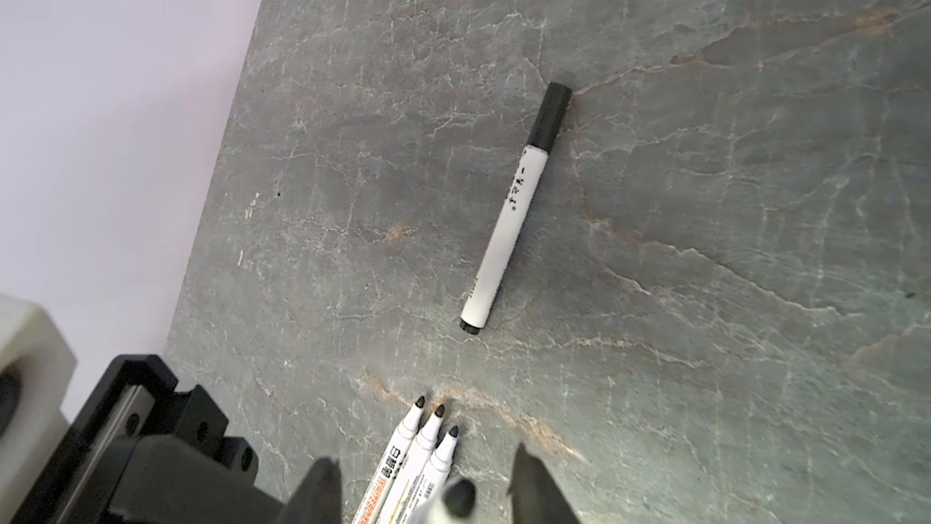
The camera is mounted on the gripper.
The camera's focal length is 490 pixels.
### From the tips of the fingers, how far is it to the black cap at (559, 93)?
approximately 208 mm

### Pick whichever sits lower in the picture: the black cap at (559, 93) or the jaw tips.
the jaw tips

